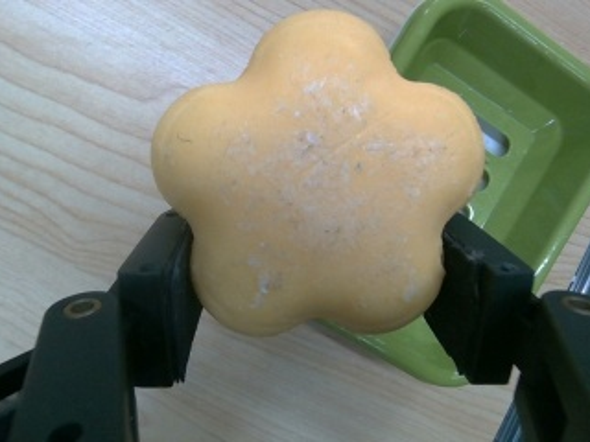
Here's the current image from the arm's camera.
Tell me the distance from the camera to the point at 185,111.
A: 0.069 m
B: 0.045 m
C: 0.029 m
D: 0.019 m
A: 0.069 m

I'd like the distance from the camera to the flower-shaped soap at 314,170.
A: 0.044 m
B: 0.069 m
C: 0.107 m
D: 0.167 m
B: 0.069 m

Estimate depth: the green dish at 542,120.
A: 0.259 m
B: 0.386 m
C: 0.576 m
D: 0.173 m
D: 0.173 m

